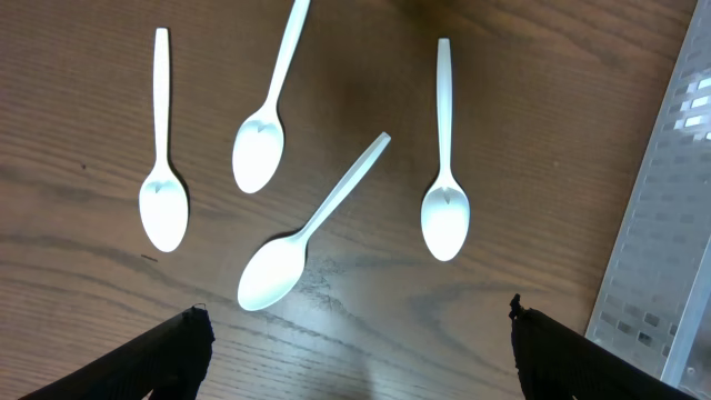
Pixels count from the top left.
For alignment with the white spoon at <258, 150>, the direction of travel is left.
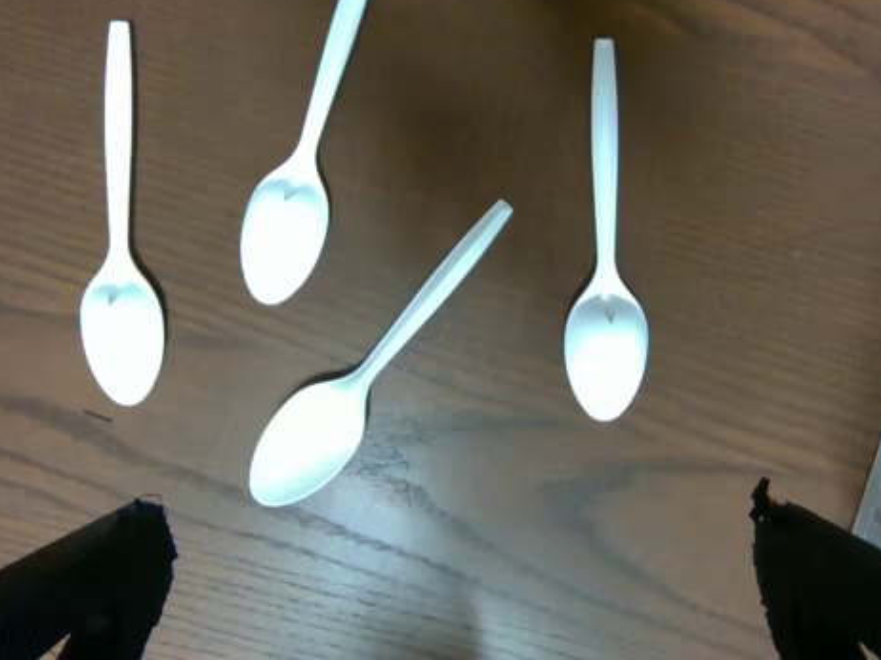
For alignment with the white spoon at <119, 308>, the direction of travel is left.
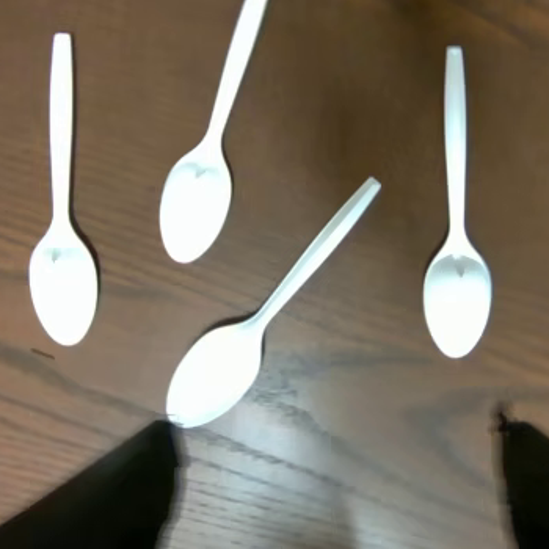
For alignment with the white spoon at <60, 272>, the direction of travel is left.
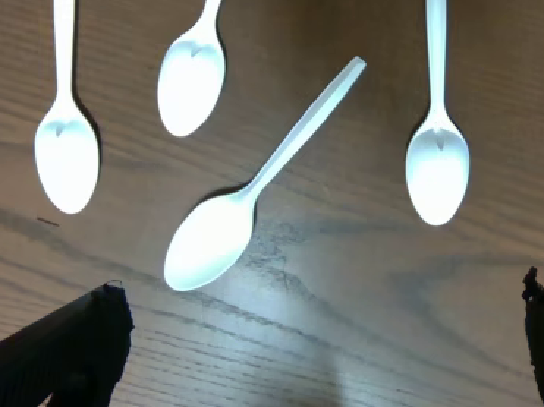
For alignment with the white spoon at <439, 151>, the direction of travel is right.
